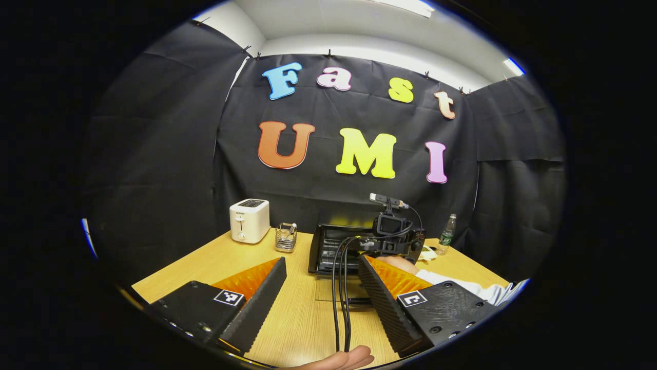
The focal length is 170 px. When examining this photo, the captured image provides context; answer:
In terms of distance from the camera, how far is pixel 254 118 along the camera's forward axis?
804mm

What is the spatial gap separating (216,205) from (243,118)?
59.7 centimetres

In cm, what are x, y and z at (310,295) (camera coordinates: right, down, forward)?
(-4.0, 31.2, 33.7)

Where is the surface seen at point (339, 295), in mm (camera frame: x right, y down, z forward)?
(34, 317, 341)

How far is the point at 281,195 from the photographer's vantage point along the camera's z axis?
841 mm

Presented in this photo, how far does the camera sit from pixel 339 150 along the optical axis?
2.849ft

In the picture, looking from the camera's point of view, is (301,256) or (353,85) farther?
(353,85)

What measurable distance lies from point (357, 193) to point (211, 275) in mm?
782

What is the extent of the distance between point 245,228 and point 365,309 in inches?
19.29

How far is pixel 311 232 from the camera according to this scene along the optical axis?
2.798ft

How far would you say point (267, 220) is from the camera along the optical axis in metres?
0.69

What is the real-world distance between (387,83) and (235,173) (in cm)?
113.5

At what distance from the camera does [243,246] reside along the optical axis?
52.3cm

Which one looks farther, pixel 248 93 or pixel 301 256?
pixel 248 93

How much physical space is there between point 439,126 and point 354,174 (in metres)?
0.69

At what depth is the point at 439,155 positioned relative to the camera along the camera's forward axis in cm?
81.1

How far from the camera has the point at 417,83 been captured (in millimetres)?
777

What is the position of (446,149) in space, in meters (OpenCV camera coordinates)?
(0.757, -0.275, 0.802)

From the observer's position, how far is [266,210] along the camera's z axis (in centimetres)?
65.5

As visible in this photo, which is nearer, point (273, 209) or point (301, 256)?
point (301, 256)

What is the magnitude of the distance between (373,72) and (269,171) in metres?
1.00
